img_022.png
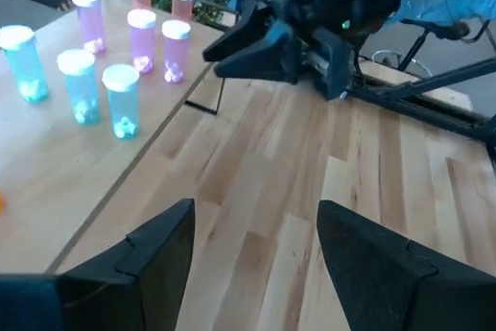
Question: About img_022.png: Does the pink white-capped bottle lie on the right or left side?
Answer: left

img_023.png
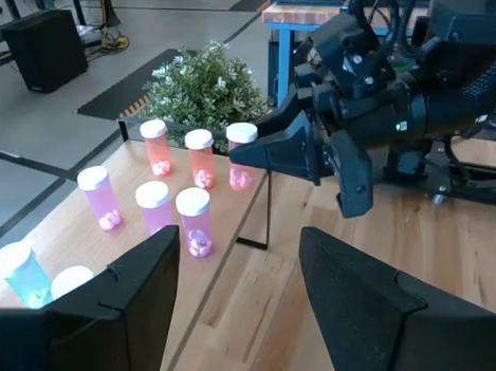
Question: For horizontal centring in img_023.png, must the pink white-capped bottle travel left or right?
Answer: right

